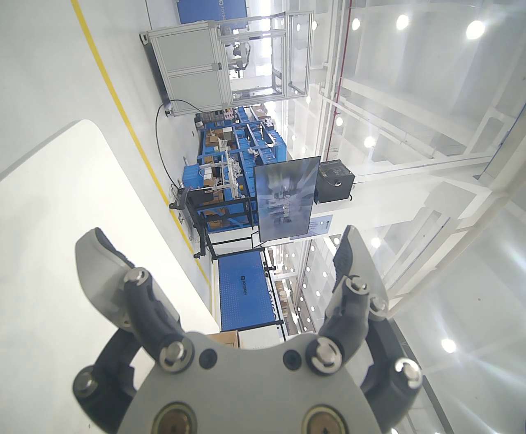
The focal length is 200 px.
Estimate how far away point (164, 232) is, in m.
2.050
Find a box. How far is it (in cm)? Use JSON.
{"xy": [227, 338], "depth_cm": 38.1}
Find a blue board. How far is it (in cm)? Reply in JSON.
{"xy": [243, 291], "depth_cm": 369.8}
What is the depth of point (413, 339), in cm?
437.2
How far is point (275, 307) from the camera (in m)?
3.428
